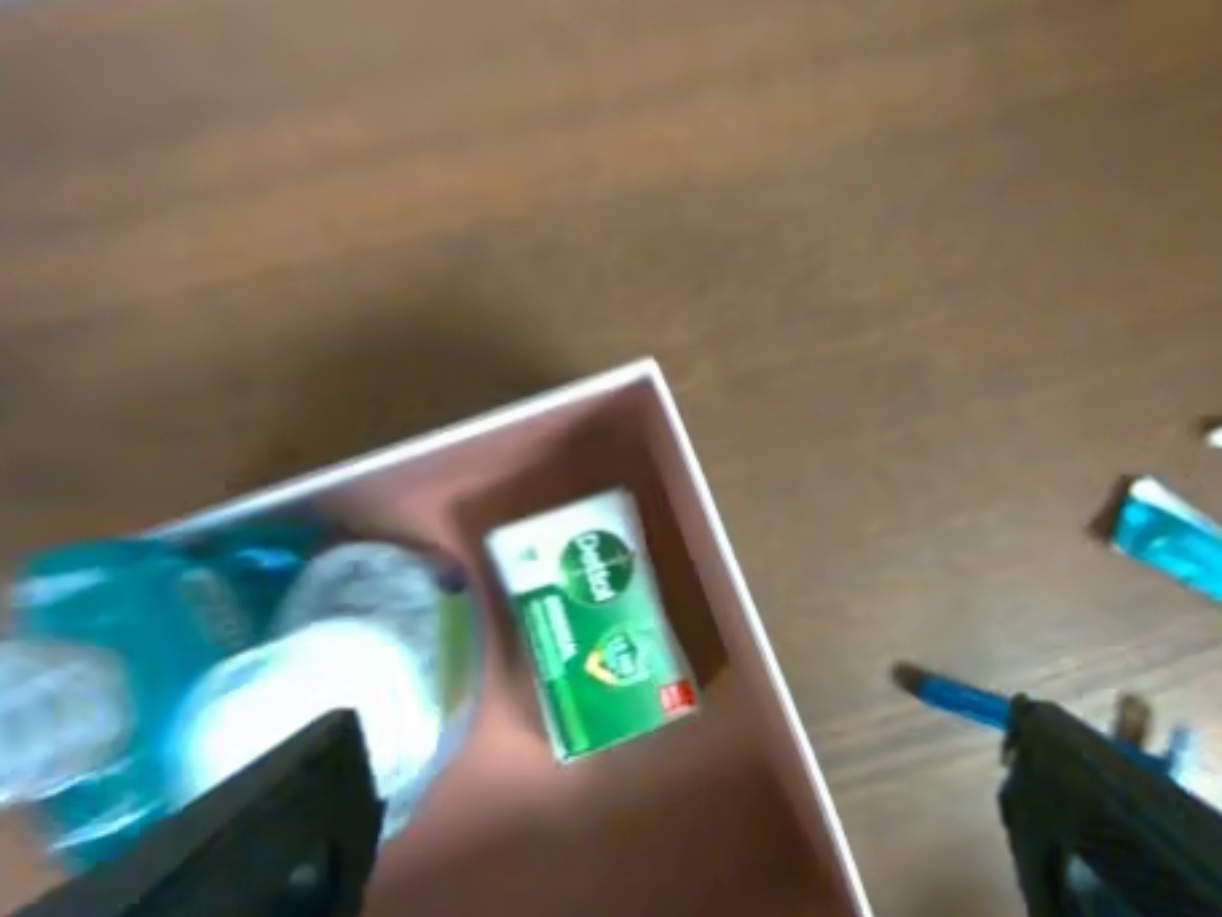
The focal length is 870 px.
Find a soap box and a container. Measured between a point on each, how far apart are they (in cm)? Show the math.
Soap box: pixel (598, 628), depth: about 31.8 cm
Container: pixel (724, 577), depth: about 27.7 cm
Gap across the image: about 5.1 cm
Depth gap = 31.8 - 27.7 = 4.1 cm
Distance = sqrt(gap across the image^2 + depth gap^2) = sqrt(5.1^2 + 4.1^2) = 6.5 cm
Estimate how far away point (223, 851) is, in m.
0.067
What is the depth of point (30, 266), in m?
0.345
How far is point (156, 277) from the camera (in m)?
0.350
